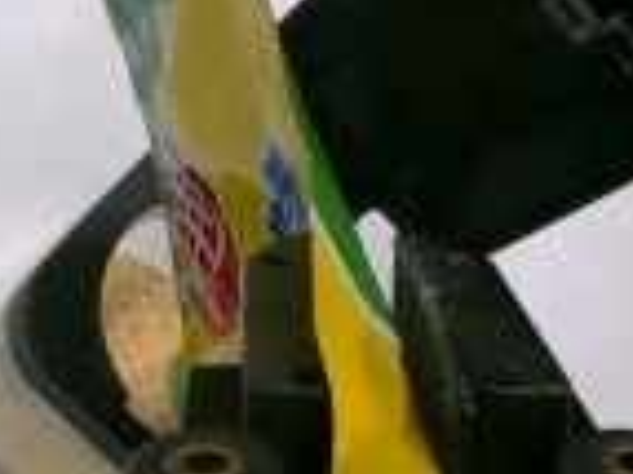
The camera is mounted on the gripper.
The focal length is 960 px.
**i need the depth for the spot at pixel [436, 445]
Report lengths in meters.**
The camera's distance to the spot at pixel [436, 445] comes out to 0.091 metres.

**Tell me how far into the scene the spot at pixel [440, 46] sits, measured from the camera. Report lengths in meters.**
Along the camera's viewing axis, the spot at pixel [440, 46] is 0.207 metres out.

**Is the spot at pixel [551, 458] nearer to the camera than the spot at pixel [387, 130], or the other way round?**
Of the spot at pixel [551, 458] and the spot at pixel [387, 130], the one nearer the lens is the spot at pixel [551, 458].

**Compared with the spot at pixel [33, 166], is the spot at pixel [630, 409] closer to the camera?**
no

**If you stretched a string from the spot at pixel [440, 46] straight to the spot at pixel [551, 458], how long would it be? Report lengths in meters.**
The estimated distance from the spot at pixel [551, 458] to the spot at pixel [440, 46] is 0.137 metres.

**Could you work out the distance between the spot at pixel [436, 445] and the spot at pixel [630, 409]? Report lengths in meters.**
Measured in 3D, the distance from the spot at pixel [436, 445] to the spot at pixel [630, 409] is 0.335 metres.

